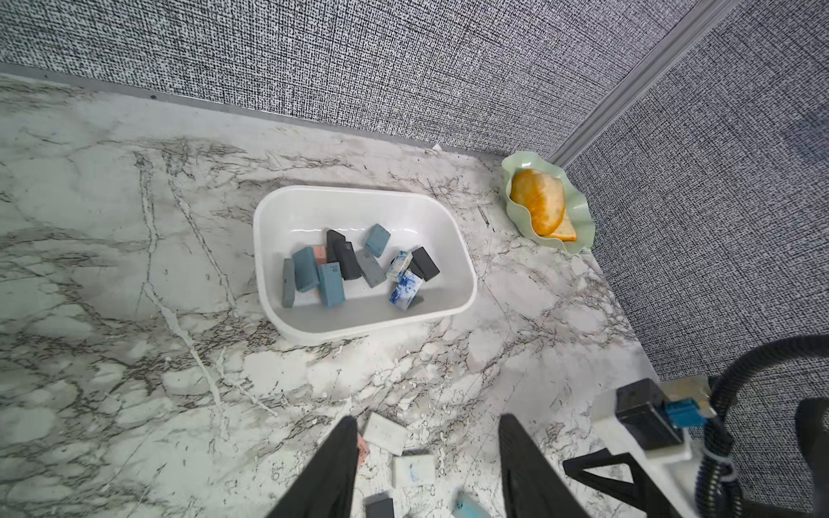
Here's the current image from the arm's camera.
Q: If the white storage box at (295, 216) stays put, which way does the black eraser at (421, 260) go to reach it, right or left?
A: left
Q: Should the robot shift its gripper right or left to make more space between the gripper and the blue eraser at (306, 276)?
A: right
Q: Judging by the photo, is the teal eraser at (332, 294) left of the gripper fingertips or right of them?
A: left
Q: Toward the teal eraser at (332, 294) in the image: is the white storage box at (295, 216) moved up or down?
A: down
